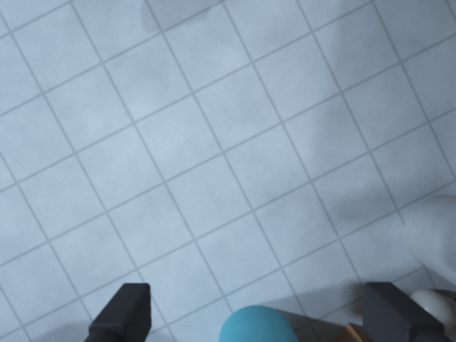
Does the hand have to go higher or lower in its camera image to point at the bulb seen at (437, 306)?
down

What is the vertical displacement of the spot at (291, 31) from the gripper axis in the end effector's frame? In mm, please. Roughly is fine.
129 millimeters up

Along the tool's pointing axis, how far past the tip is the bulb seen at (437, 306)? In mm, please. Roughly is fine.
45 millimeters

